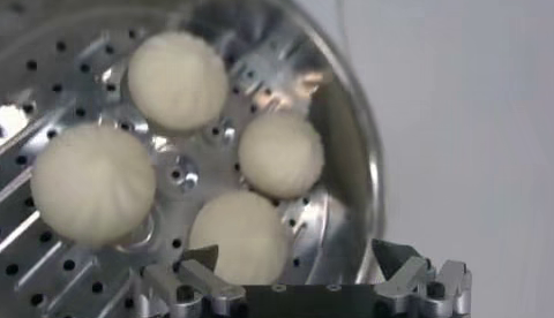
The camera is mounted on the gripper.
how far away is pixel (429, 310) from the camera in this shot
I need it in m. 0.152 m
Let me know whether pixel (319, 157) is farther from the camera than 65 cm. no
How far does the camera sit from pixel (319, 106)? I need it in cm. 32.0 cm
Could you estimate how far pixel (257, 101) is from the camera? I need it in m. 0.331 m
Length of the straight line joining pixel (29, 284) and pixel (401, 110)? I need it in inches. 18.6 in
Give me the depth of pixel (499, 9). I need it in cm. 42.5 cm
